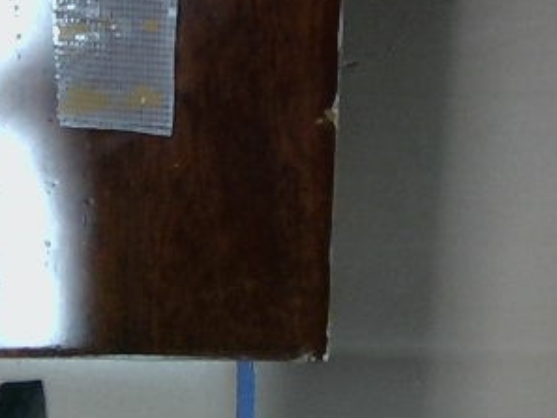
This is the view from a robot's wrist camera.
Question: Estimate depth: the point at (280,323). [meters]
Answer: 0.256 m.

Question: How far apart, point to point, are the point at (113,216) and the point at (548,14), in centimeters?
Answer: 27.7 cm.

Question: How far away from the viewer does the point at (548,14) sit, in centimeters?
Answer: 42.9 cm.

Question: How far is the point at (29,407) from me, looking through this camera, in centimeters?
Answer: 13.9 cm.

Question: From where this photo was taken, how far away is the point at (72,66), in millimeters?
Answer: 225 mm.

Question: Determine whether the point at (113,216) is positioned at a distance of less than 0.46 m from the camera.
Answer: Yes.

